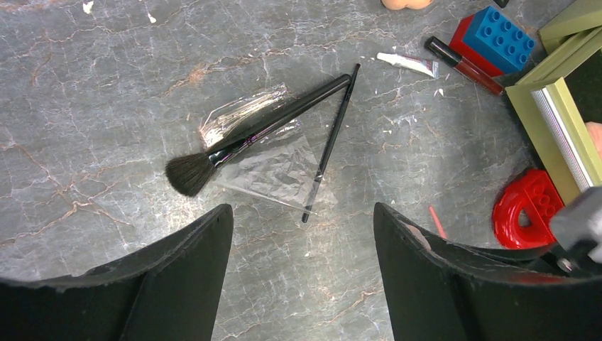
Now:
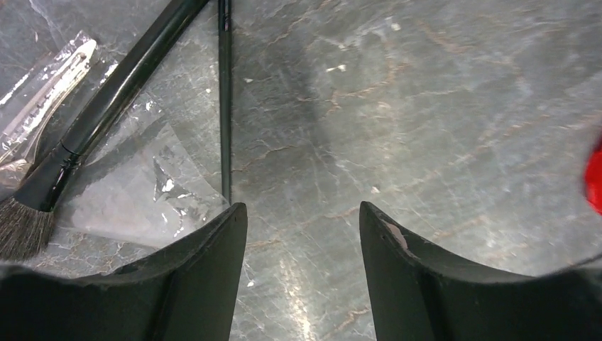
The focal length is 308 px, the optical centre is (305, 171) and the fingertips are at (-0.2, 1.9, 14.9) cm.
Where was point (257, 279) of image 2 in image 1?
[312, 251]
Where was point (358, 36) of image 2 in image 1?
[399, 119]
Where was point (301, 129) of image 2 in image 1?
[364, 157]
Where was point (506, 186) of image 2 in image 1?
[456, 215]
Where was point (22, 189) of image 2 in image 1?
[213, 150]
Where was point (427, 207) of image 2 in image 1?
[417, 219]
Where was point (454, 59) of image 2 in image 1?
[437, 141]
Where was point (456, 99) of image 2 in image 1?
[437, 160]
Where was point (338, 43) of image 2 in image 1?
[390, 120]
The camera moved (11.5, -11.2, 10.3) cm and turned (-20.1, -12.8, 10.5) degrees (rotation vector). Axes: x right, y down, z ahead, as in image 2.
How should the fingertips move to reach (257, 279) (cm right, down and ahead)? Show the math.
Same point in image 1: (312, 251)
Lens distortion: small
With the camera's turn undone = (312, 251) rotated by (20.1, 12.8, -10.5) degrees = (386, 133)
Shift in y = 133 - 279 = -146 px
Pixels from centre = 133 - 171 = -38 px
Depth = (focal length * move down - pixels from centre * move ahead) / shift = (308 * (-11.2) - (-38) * 10.3) / (-146) = (-3449.6 - (-391.4)) / (-146) = -3058.2 / (-146) = 20.9 cm
Right of the camera = (x - centre x) * depth / focal length = (257 - 305) * 20.9 / 308 = -3.3 cm
Down from the camera = (y - centre y) * depth / focal length = (279 - 171) * 20.9 / 308 = 7.3 cm
From the fingertips = (right, down, depth) - fingertips = (-3.3, 7.3, 20.9) - (-0.2, 1.9, 14.9) = (-3.1, 5.4, 6.0) cm
Between the fingers? no
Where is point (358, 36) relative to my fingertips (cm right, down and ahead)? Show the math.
Same point in image 1: (399, 119)
Lens distortion: small
With the camera's turn undone = (399, 119) rotated by (20.1, 12.8, -10.5) degrees = (478, -47)
Shift in x = 478 - 358 = 120 px
Pixels from centre = 478 - 305 = 173 px
Depth = (focal length * move right - pixels from centre * move ahead) / shift = (308 * 11.5 - 173 * 10.3) / 120 = (3542 - 1781.9) / 120 = 1760.1 / 120 = 14.7 cm
Right of the camera = (x - centre x) * depth / focal length = (358 - 305) * 14.7 / 308 = 2.5 cm
Down from the camera = (y - centre y) * depth / focal length = (36 - 171) * 14.7 / 308 = -6.4 cm
From the fingertips = (right, down, depth) - fingertips = (2.5, -6.4, 14.7) - (-0.2, 1.9, 14.9) = (2.7, -8.3, -0.2) cm
Between the fingers? no
